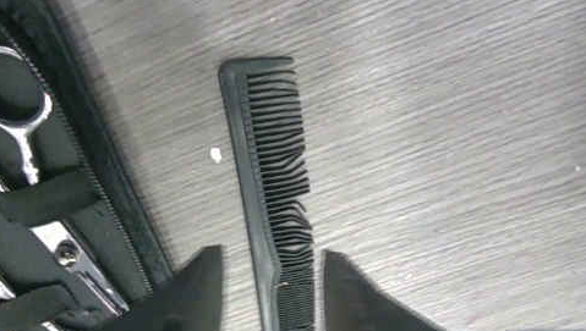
- The spot at pixel column 269, row 187 is how far from the camera?
- The range from the camera to the spot at pixel column 269, row 187 is 19.5 cm.
- From this vantage point, how far off is the spot at pixel column 450, row 53?
- The spot at pixel column 450, row 53 is at a depth of 17.5 cm.
- what depth is the spot at pixel column 378, row 141 at
- In camera coordinates, the spot at pixel column 378, row 141 has a depth of 18.9 cm.
- Let me know the depth of the spot at pixel column 500, row 271.
- The range from the camera to the spot at pixel column 500, row 271 is 22.3 cm.
- What distance is the spot at pixel column 290, row 137 from the camera at?
- The distance between the lens and the spot at pixel column 290, row 137 is 18.5 cm.
- Is the spot at pixel column 387, row 194 more than 10 cm from where the picture was taken? Yes or no?
- Yes.
